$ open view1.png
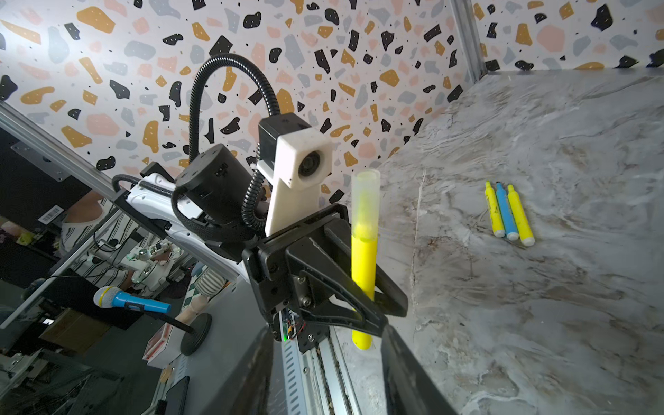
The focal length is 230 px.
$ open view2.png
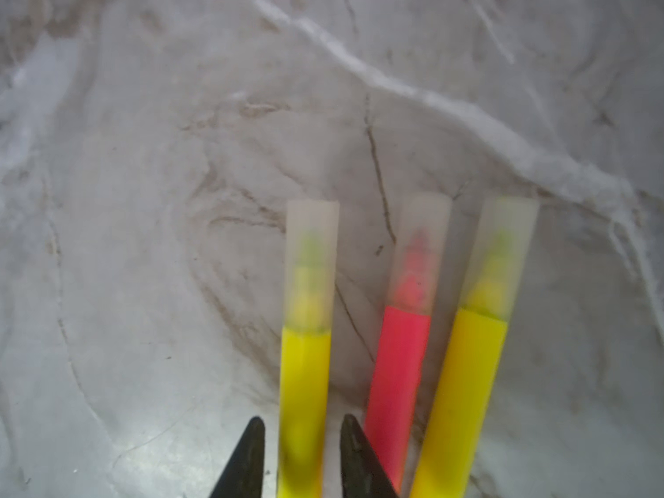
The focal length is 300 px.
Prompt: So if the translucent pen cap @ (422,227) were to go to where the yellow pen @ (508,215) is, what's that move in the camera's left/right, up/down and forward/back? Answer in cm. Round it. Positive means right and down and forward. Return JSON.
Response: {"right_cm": 3, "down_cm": 0, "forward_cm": 0}

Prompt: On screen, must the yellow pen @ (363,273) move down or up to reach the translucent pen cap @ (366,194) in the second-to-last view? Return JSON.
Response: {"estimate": "up"}

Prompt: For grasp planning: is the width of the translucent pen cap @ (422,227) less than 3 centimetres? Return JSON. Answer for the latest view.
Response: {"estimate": true}

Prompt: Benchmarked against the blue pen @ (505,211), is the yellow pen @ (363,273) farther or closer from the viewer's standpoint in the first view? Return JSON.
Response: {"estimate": "closer"}

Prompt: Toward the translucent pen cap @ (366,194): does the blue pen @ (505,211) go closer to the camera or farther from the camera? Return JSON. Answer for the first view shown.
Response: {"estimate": "closer"}

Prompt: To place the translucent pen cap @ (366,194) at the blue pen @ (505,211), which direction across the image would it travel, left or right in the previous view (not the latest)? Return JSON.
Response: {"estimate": "right"}

